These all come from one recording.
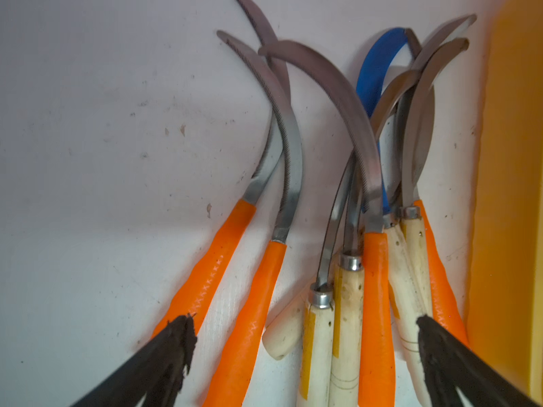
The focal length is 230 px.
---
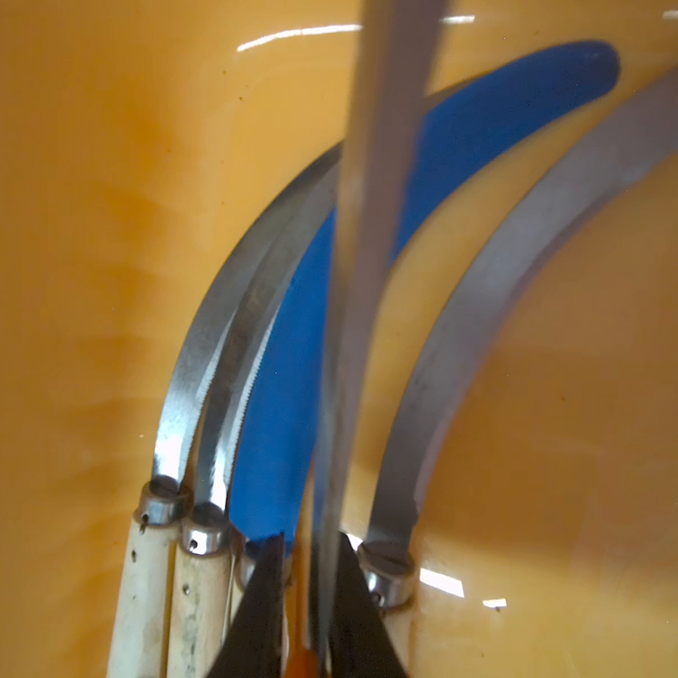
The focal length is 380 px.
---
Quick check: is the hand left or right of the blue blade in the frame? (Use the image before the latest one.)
Left.
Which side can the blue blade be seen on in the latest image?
Right.
